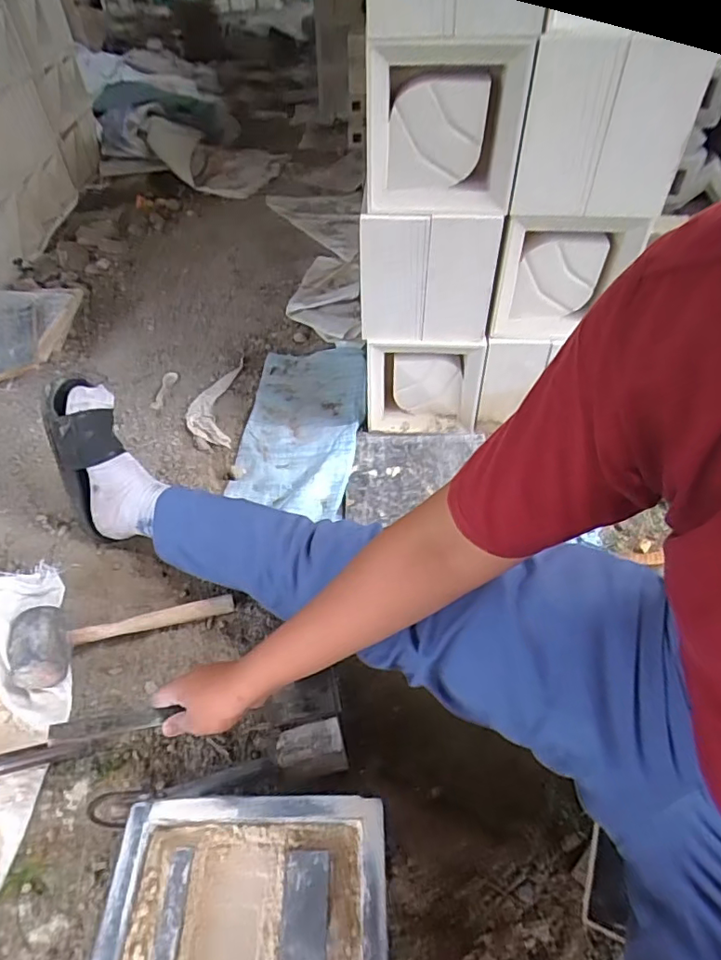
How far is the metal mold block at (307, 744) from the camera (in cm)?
65.8
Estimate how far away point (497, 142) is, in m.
0.736
